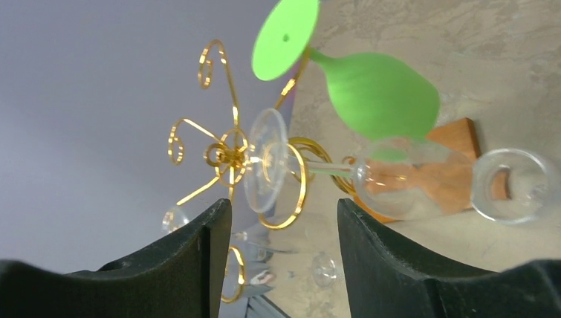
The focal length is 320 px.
Which of the two, the spot at (212, 173) or the spot at (35, 164), is further from the camera?
=> The spot at (212, 173)
please estimate depth for the spot at (388, 163)
=> About 0.250 meters
Estimate depth: the spot at (323, 131).
=> About 0.681 meters
